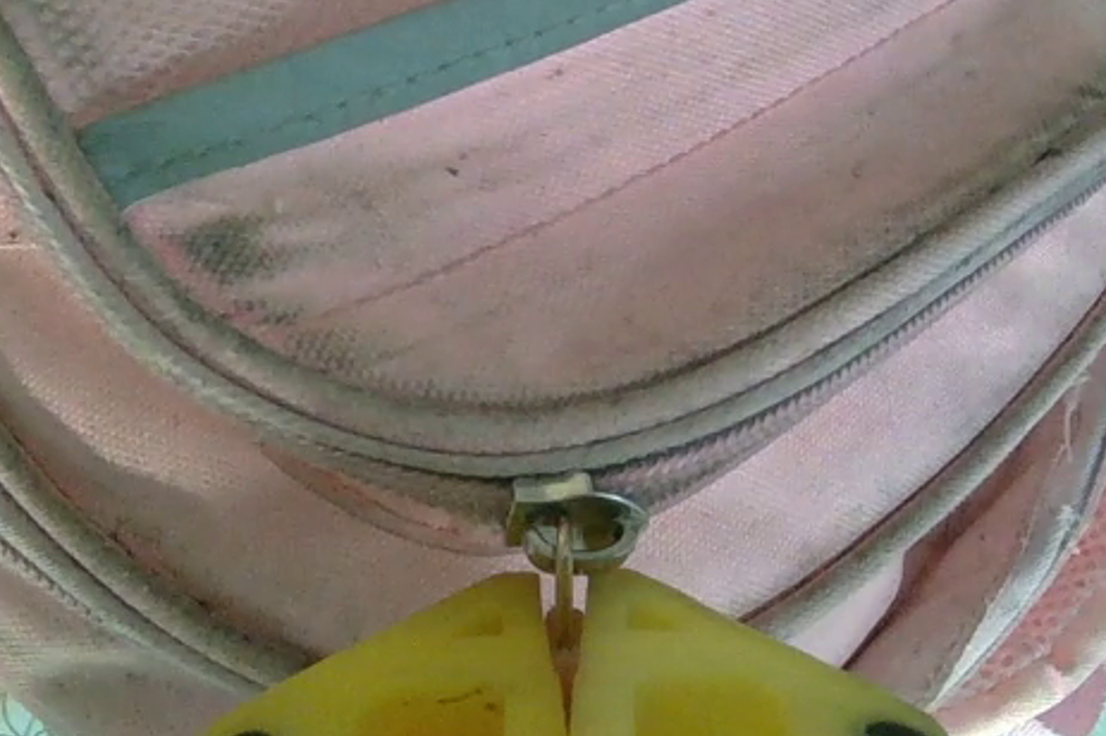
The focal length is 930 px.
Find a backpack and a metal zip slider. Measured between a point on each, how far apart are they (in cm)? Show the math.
Backpack: pixel (366, 149), depth ≈ 9.6 cm
Metal zip slider: pixel (600, 526), depth ≈ 9.2 cm
Gap across the image ≈ 4.5 cm
Depth gap = 9.6 − 9.2 = 0.4 cm
Distance = √(gap across the image² + depth gap²) = √(4.5² + 0.4²) = 4.5 cm
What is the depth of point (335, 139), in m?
0.095
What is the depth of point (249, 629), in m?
0.102
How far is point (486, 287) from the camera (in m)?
0.098
